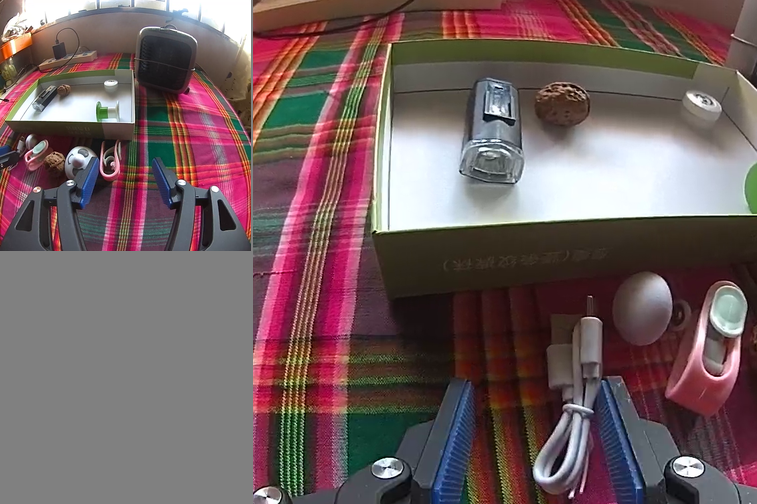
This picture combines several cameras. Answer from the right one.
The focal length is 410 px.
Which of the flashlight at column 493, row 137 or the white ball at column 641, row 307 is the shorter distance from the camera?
the white ball

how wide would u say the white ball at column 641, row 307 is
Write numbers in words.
two centimetres

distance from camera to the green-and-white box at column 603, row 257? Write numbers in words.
fifteen centimetres

